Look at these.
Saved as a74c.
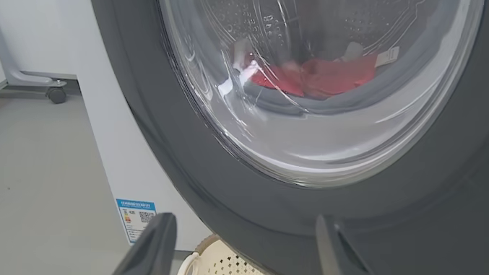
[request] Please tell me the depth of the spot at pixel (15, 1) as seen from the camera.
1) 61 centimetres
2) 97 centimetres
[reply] 2) 97 centimetres
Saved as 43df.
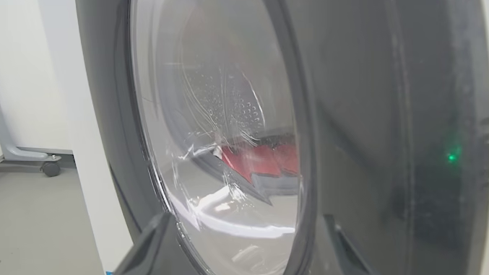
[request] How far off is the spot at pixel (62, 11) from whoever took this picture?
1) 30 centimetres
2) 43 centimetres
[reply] 2) 43 centimetres
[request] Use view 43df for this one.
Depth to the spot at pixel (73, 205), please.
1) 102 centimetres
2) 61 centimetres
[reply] 1) 102 centimetres
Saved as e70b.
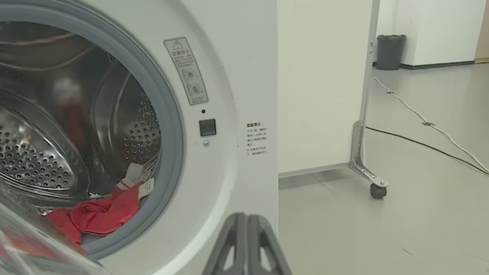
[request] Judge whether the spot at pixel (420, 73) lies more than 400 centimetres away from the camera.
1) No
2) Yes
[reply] 1) No
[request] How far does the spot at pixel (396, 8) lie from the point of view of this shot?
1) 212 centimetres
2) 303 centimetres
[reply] 2) 303 centimetres
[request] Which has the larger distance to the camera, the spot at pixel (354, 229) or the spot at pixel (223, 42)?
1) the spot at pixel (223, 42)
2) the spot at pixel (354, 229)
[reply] 2) the spot at pixel (354, 229)
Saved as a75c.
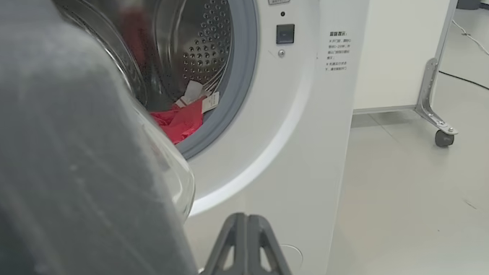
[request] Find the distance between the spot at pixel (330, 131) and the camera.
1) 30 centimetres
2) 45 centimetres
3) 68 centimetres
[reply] 2) 45 centimetres
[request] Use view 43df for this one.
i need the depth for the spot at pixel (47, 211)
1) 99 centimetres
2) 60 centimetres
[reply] 1) 99 centimetres
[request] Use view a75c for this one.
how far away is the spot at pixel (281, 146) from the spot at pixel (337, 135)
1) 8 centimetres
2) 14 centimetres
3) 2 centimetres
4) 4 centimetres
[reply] 1) 8 centimetres
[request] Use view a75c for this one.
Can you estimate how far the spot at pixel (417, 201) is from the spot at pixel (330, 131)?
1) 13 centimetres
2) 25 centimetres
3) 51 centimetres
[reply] 3) 51 centimetres
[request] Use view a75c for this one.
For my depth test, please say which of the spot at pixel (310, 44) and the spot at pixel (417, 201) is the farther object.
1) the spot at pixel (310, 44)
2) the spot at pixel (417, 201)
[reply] 2) the spot at pixel (417, 201)
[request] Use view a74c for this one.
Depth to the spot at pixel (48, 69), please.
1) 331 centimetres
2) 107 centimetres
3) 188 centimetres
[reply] 2) 107 centimetres
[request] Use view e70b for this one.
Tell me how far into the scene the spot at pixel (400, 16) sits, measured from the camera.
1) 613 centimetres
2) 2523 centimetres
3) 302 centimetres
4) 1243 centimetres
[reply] 3) 302 centimetres
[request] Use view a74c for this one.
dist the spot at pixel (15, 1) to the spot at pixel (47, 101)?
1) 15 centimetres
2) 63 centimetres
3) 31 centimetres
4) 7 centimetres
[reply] 3) 31 centimetres
